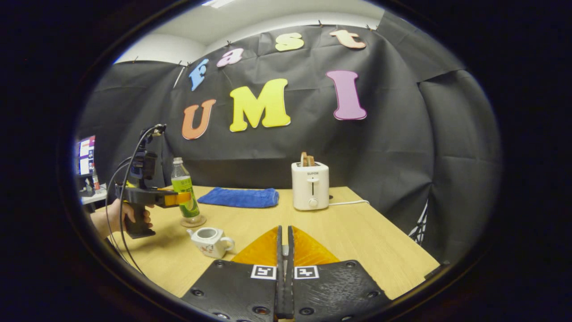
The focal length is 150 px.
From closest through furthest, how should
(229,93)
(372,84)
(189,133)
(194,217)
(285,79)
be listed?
(194,217), (372,84), (285,79), (229,93), (189,133)

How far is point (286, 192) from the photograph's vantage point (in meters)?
0.668

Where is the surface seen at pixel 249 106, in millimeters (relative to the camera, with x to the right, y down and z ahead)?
(-211, -363, 703)

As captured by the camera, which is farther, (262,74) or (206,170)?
(206,170)

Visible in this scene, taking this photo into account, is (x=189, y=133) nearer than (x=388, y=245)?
No

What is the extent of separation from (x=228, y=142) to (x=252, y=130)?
6.41 inches

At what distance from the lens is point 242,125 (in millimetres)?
717

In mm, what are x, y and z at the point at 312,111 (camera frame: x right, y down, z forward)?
(117, -283, 612)

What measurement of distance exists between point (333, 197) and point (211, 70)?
1.283 m

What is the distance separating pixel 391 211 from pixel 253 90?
104.8cm

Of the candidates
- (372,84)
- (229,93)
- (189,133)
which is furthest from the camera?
(189,133)

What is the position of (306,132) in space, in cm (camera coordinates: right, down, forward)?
(8.9, -16.8, 63.5)

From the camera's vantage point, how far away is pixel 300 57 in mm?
606

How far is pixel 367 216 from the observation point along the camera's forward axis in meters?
0.356

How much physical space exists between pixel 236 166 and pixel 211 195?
0.752ft

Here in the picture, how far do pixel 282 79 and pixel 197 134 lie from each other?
0.657 meters

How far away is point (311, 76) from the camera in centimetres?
59.7

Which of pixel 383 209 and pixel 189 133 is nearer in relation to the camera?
pixel 383 209

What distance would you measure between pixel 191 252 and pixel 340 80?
34.83 inches

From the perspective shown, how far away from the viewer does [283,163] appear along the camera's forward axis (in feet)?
2.244

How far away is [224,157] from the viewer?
743mm

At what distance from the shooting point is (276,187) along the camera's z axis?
720mm

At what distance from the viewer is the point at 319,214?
425 millimetres
